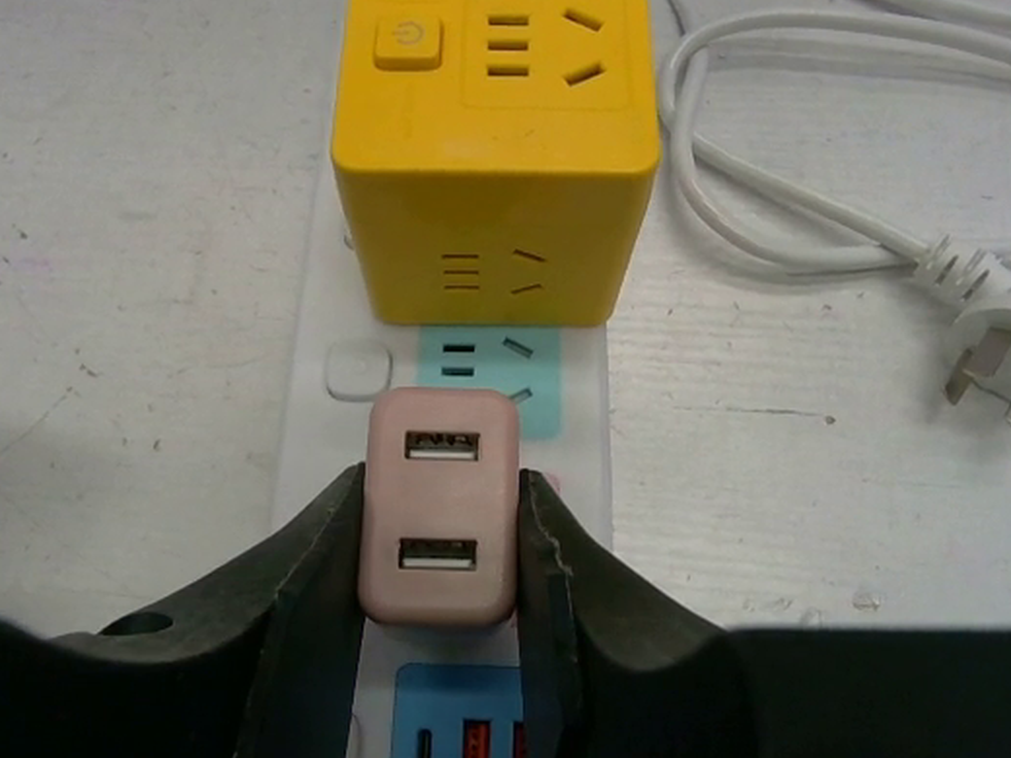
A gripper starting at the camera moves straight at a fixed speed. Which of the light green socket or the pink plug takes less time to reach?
the pink plug
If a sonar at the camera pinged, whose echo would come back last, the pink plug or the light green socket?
the light green socket
